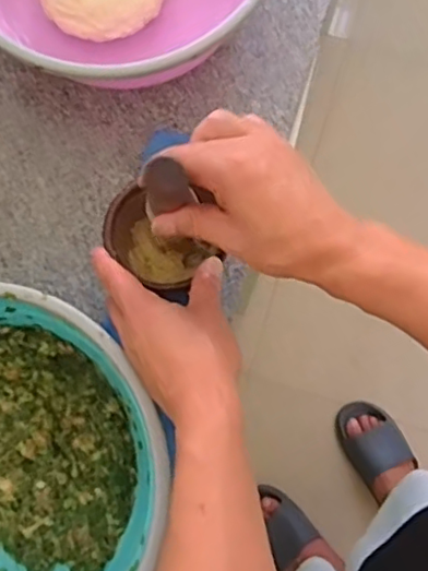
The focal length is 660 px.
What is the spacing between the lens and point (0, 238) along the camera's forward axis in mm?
622

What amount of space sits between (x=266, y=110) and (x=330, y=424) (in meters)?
0.891

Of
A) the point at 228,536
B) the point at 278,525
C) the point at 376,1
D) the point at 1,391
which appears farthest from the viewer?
the point at 376,1

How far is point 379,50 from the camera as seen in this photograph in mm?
1529

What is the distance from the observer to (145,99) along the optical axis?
64.2 centimetres

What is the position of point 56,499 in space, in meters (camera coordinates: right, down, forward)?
(-0.128, 0.173, 0.553)

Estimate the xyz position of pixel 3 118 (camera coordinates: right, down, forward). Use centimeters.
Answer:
(-20.5, -16.3, 64.0)

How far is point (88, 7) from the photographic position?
59.9 cm

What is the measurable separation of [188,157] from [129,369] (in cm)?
16.8

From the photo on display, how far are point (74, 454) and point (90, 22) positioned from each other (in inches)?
15.26

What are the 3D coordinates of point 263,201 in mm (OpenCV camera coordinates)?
(30, -51, 398)

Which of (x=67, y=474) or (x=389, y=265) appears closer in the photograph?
(x=389, y=265)

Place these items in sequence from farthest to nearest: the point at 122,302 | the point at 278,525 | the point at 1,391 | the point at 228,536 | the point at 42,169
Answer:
the point at 278,525
the point at 42,169
the point at 1,391
the point at 122,302
the point at 228,536

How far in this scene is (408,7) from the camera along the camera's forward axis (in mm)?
1488

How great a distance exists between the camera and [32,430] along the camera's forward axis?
1.775ft

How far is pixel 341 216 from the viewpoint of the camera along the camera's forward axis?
0.423 meters

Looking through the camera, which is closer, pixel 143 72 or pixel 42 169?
pixel 143 72

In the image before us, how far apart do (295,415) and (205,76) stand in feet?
2.971

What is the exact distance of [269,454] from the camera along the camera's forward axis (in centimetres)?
137.8

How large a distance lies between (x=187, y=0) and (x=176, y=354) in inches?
15.53

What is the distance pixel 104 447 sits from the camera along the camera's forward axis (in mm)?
552

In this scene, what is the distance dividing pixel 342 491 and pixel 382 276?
1061mm

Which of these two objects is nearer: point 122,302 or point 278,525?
point 122,302
